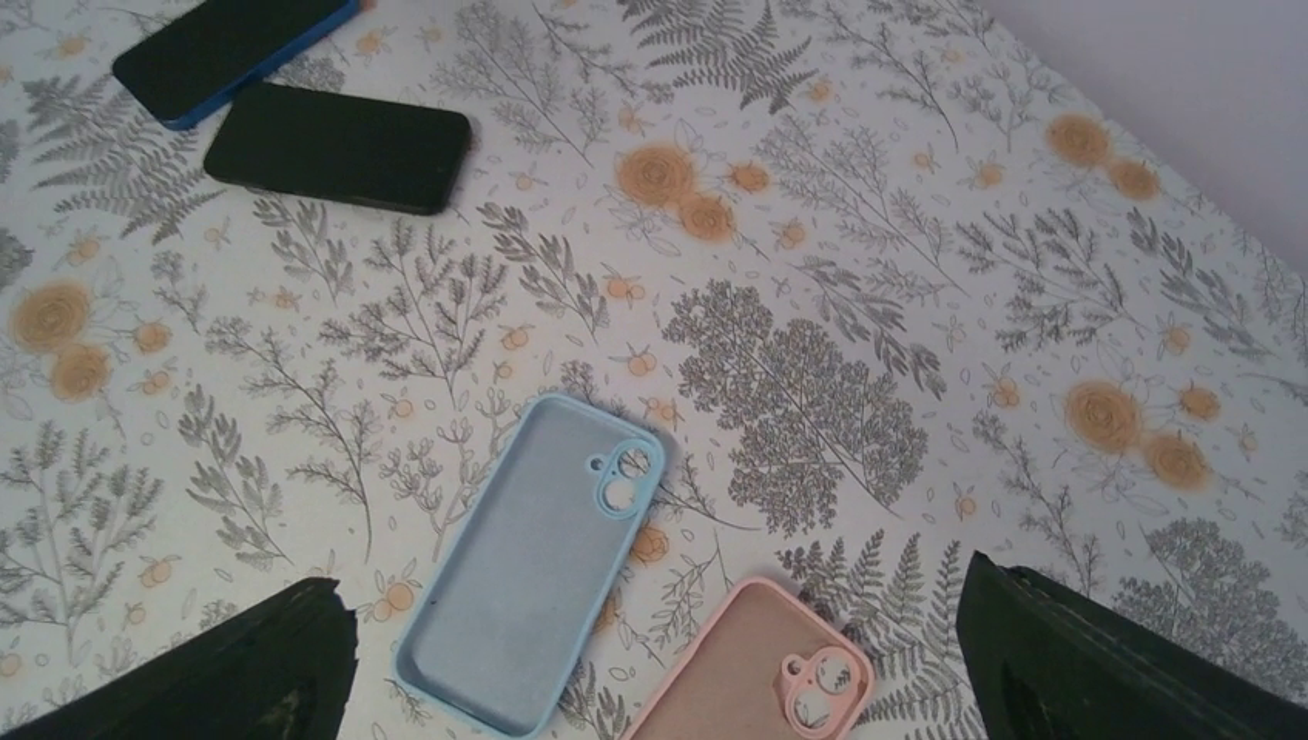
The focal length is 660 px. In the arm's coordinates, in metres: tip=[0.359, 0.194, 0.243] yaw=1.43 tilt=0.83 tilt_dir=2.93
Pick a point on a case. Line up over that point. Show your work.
Case: at (497, 631)
Going straight down, the gripper lands at: (640, 631)
Offset right in the picture ≈ -0.067 m
Offset up in the picture ≈ 0.000 m
Picture right, in the arm's axes = (cos(yaw), sin(yaw)) = (cos(1.43), sin(1.43)) = (0.140, 0.990)
Picture up, in the arm's axes = (-sin(yaw), cos(yaw)) = (-0.990, 0.140)
Move = offset right · picture right + offset up · picture up = -0.067 · (0.140, 0.990) + 0.000 · (-0.990, 0.140) = (-0.009, -0.066) m
New position = tip + move = (0.359, 0.194) + (-0.009, -0.066) = (0.350, 0.128) m
Distance to move = √((-0.009)² + (-0.066)²) = 0.067 m
Lined up before the move (within 0.02 m)? 0.067 ≥ 0.02, so no
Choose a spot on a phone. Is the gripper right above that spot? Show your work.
Phone: at (306, 142)
Going straight down, the gripper lands at: (640, 631)
Offset right in the picture ≈ -0.202 m
Offset up in the picture ≈ 0.266 m
Picture right, in the arm's axes = (cos(yaw), sin(yaw)) = (cos(1.43), sin(1.43)) = (0.140, 0.990)
Picture up, in the arm's axes = (-sin(yaw), cos(yaw)) = (-0.990, 0.140)
Move = offset right · picture right + offset up · picture up = -0.202 · (0.140, 0.990) + 0.266 · (-0.990, 0.140) = (-0.292, -0.163) m
New position = tip + move = (0.359, 0.194) + (-0.292, -0.163) = (0.067, 0.031) m
Distance to move = √((-0.292)² + (-0.163)²) = 0.334 m
Lined up (within 0.02 m)? 0.334 ≥ 0.02, so no
